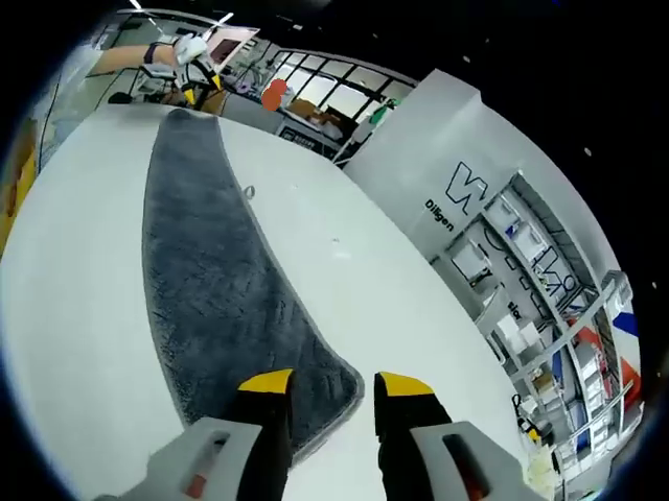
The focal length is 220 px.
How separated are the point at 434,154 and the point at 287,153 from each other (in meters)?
2.178

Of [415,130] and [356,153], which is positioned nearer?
[415,130]

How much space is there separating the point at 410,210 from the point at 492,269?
1170 mm

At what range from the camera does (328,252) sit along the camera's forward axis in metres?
0.404

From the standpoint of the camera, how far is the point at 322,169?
85.5 centimetres

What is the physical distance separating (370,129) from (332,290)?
261.3cm

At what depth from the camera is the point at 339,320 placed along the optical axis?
29.1 cm

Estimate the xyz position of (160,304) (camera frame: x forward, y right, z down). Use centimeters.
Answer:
(14.4, -15.2, 3.2)

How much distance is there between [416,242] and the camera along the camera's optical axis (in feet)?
7.844

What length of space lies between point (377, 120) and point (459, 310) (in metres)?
2.431

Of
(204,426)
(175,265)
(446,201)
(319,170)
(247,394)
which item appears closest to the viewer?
(204,426)

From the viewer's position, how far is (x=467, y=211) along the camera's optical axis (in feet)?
6.757

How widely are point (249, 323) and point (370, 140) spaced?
9.666 ft

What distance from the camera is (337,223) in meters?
0.524

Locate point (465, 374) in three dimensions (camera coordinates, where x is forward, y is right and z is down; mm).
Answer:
(407, 302, 250)

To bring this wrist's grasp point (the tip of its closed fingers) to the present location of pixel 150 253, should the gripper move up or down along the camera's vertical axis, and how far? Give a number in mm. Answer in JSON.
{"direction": "up", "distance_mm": 70}

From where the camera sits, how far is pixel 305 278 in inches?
12.30

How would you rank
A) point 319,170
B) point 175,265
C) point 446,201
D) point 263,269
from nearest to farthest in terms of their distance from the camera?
point 175,265 < point 263,269 < point 319,170 < point 446,201

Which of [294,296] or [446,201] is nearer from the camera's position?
[294,296]

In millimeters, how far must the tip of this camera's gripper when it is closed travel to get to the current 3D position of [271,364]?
91

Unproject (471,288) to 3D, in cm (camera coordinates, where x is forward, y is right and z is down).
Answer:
(171.9, 122.5, 19.2)

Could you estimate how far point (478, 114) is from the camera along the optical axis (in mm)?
1755

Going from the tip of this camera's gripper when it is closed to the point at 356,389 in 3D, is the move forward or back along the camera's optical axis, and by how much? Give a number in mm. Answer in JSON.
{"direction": "forward", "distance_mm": 59}

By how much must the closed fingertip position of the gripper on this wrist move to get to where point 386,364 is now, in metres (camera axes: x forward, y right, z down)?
(0.157, 0.059, 0.083)

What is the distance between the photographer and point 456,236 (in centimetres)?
195.8

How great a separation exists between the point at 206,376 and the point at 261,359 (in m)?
0.055

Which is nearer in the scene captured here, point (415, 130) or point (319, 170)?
point (319, 170)
